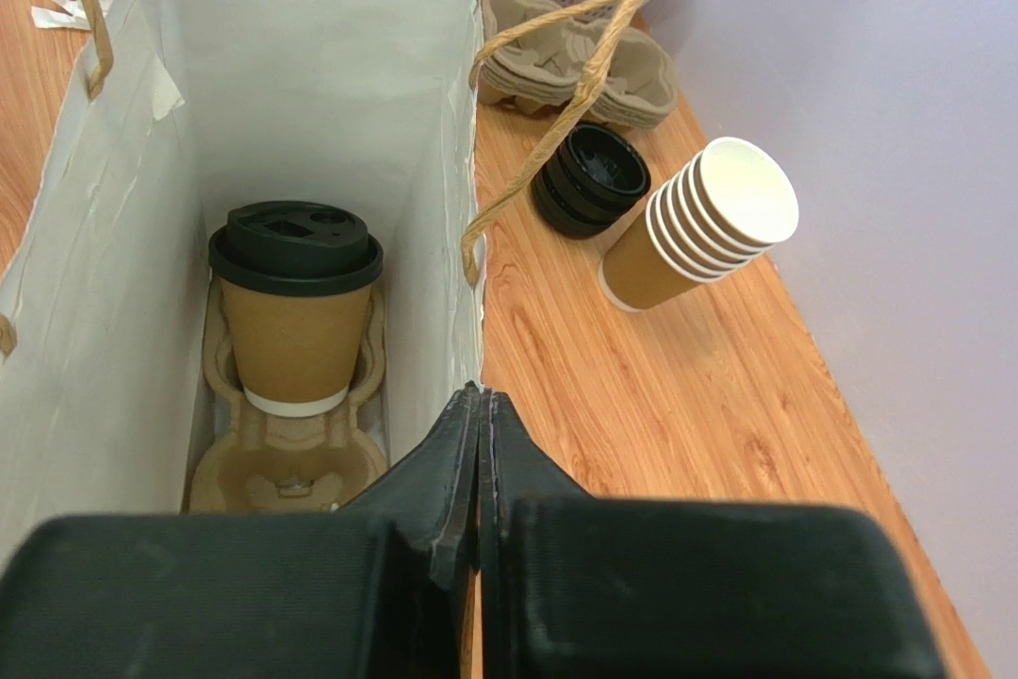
will need to grip the takeout coffee located at (295, 332), how wide is it
about 71 mm
What does the takeout coffee located at (295, 332) measure lengthwise?
about 118 mm
How far is the takeout coffee located at (295, 332) from me, looking through this camera?
about 305 mm
Of the black lid located at (295, 241) and the pulp cup carrier located at (287, 473), which sits deeper in the scene?
the pulp cup carrier
what's the real distance the black lid located at (295, 241) to the pulp cup carrier located at (287, 473)
about 139 mm
